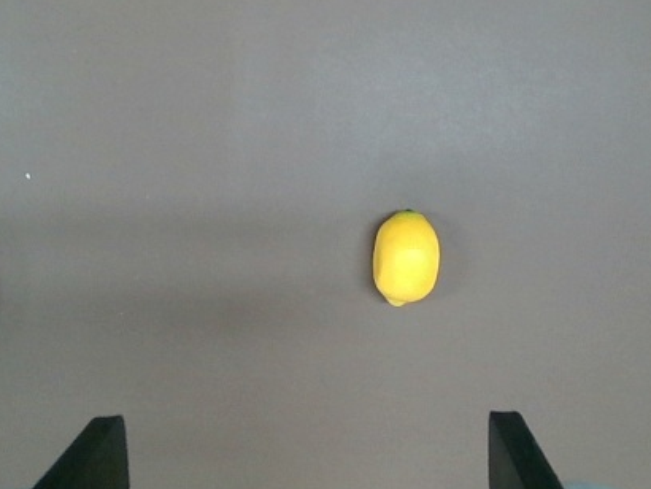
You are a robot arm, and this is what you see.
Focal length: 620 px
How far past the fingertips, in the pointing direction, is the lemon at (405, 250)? 15.7 in
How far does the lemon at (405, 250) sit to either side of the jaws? right: 2.6 in
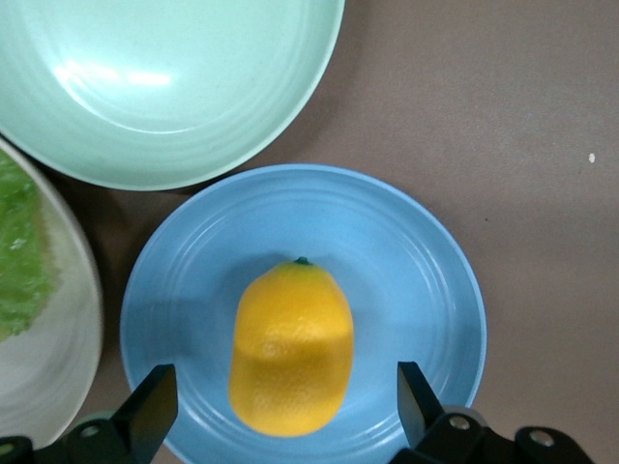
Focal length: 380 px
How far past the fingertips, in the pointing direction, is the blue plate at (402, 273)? 2.0 in
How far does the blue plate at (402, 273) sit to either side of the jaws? right: 2.5 in
